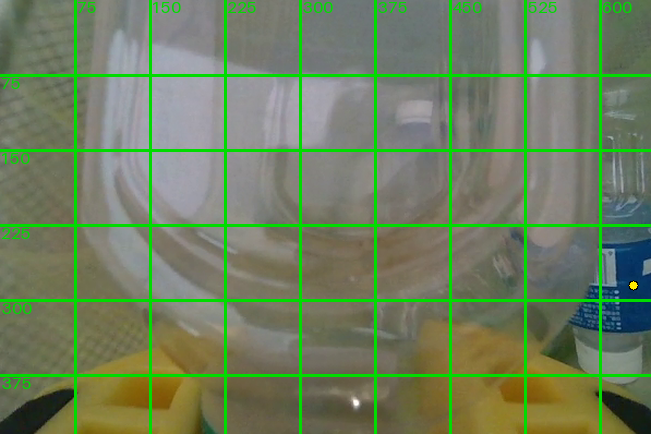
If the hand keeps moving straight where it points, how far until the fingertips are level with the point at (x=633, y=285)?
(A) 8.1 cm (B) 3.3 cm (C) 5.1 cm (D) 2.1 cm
A
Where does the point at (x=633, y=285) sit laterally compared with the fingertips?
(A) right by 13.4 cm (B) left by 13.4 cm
A
